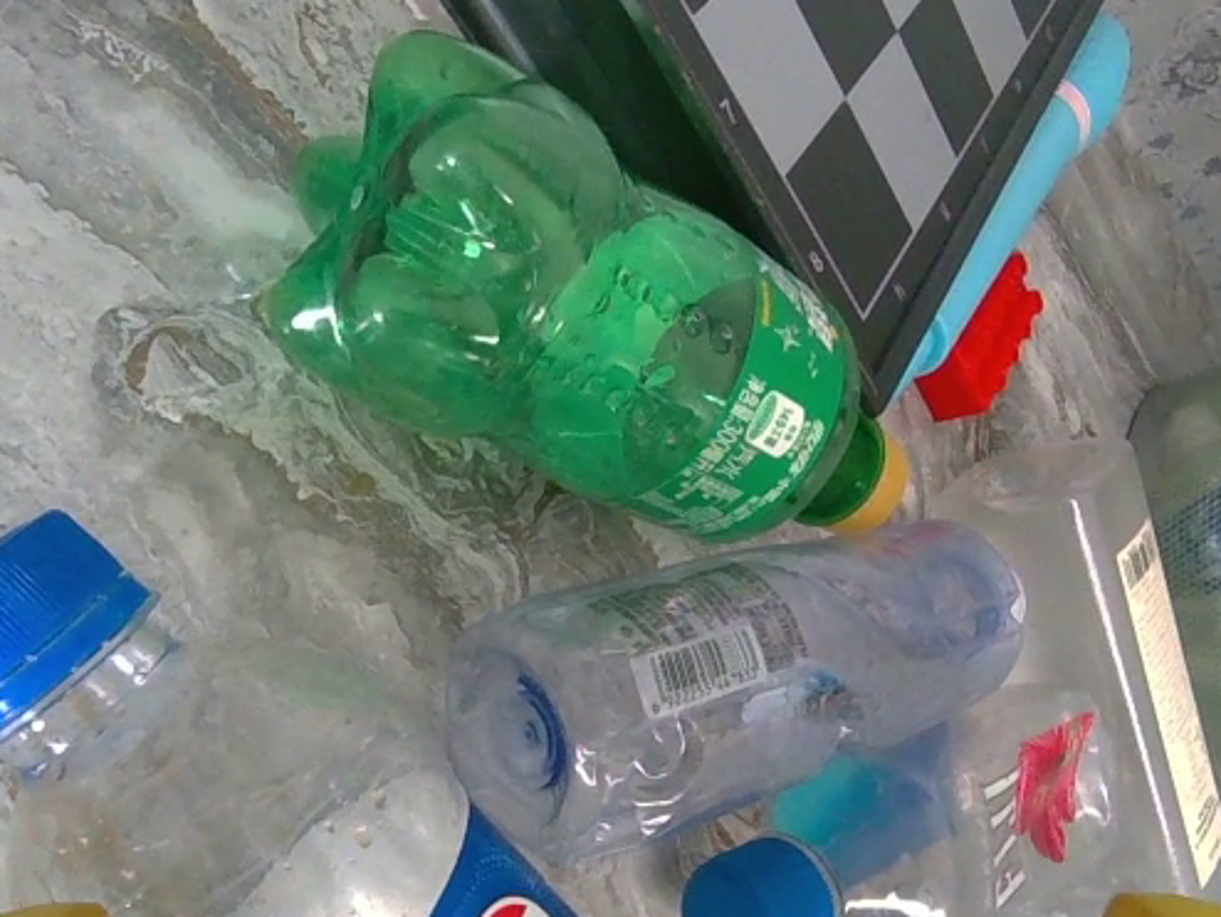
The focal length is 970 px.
Out of the checkerboard and the yellow-capped green bottle, which is closer in? -> yellow-capped green bottle
How wide is the yellow-capped green bottle, for grasping purposes in inches? Number only. -> 2.1
If you stretched a string from the yellow-capped green bottle @ (495, 290) straight to the checkerboard @ (876, 117), how long would it be in inches? Number only. -> 6.2
